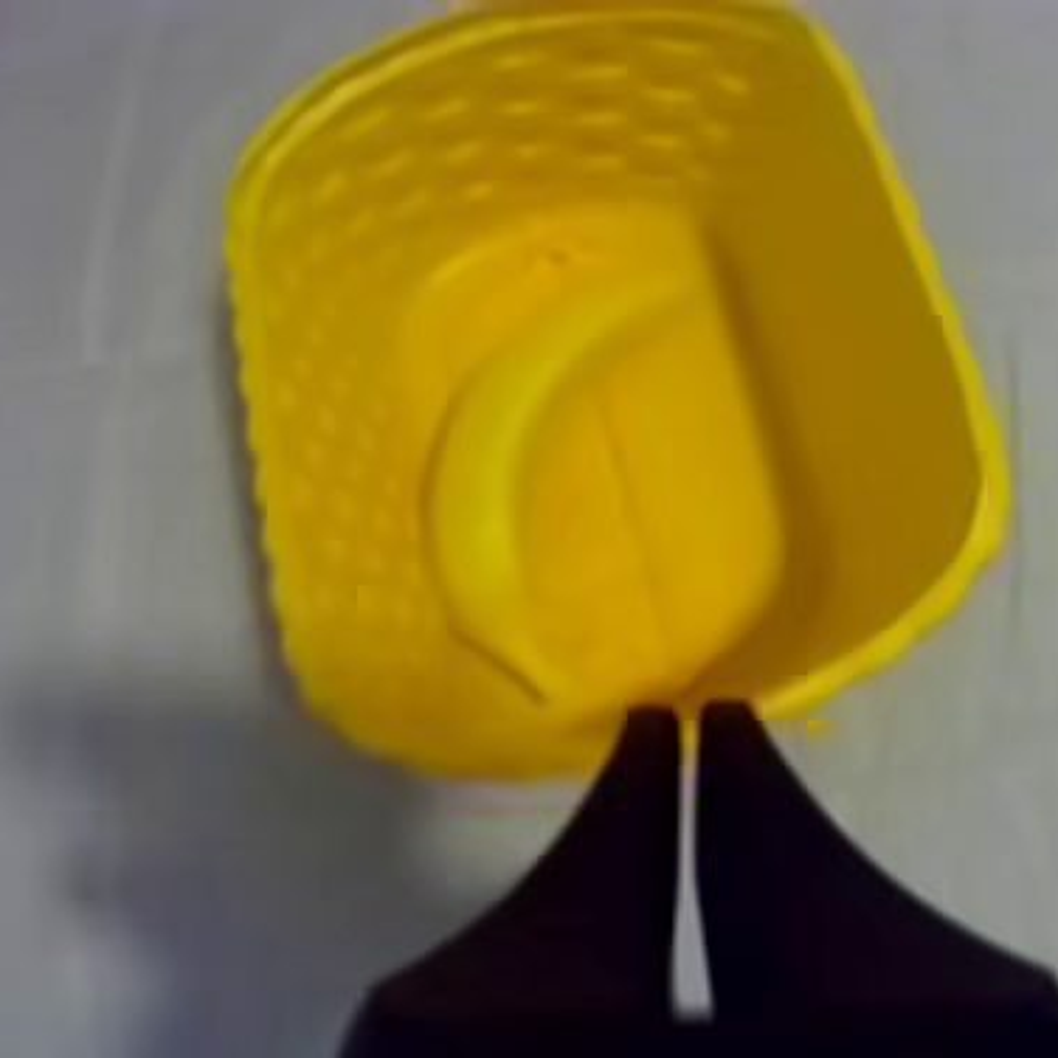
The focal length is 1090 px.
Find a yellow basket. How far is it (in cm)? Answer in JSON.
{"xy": [628, 460], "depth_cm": 39.1}
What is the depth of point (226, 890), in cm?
35.0
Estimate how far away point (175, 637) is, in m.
0.376
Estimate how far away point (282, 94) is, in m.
0.431
